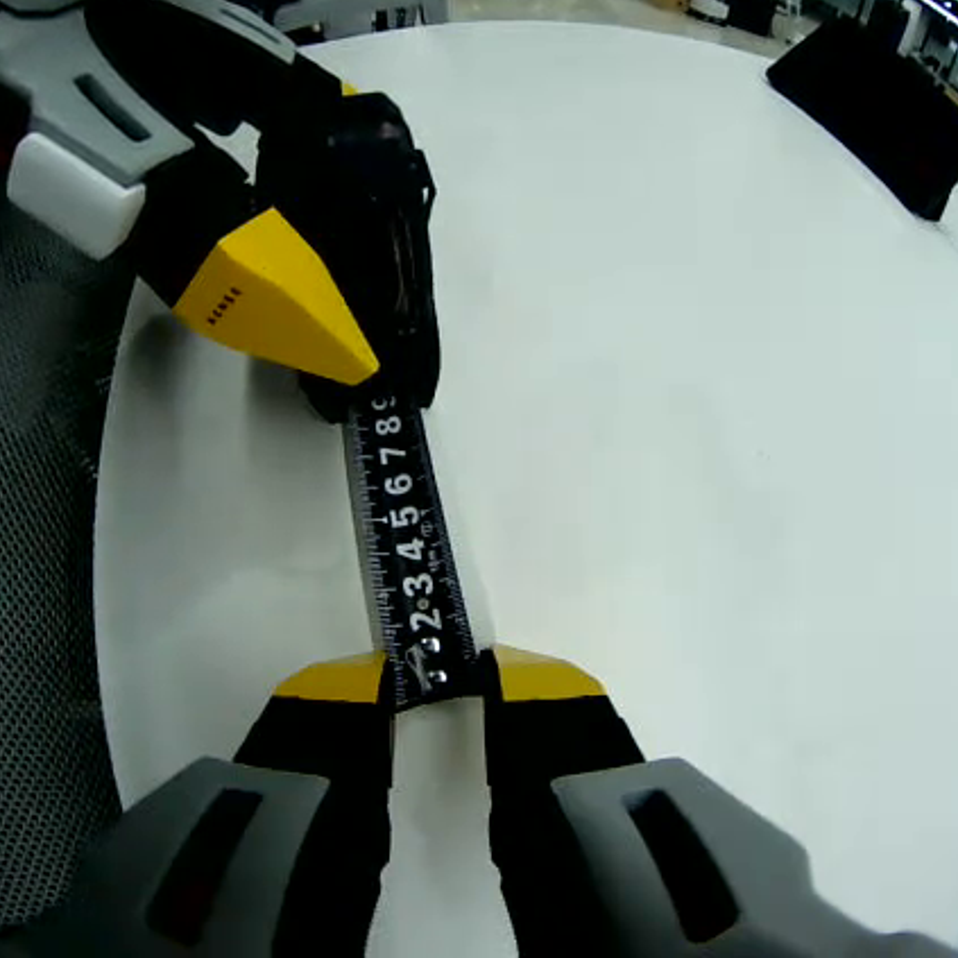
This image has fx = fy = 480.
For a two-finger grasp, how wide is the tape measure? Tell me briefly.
I'd put it at 0.025 metres.
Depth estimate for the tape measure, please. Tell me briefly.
About 0.124 metres.
